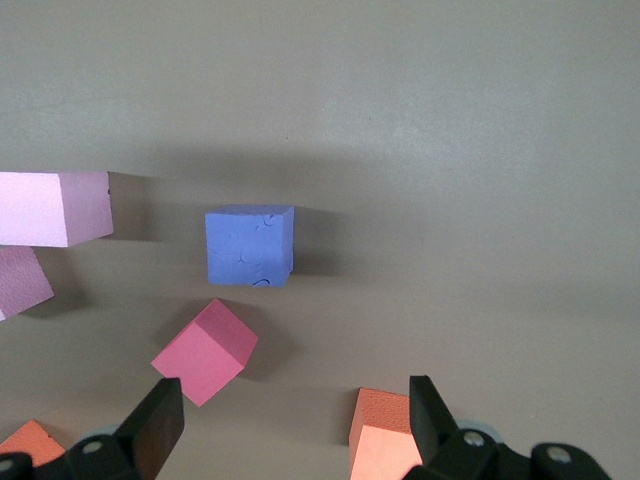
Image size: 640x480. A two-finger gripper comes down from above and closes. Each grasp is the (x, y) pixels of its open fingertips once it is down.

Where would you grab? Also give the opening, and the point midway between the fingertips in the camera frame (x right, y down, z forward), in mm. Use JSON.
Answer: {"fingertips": [[176, 318], [240, 378]], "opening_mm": 83, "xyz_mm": [-106, 100, 362]}

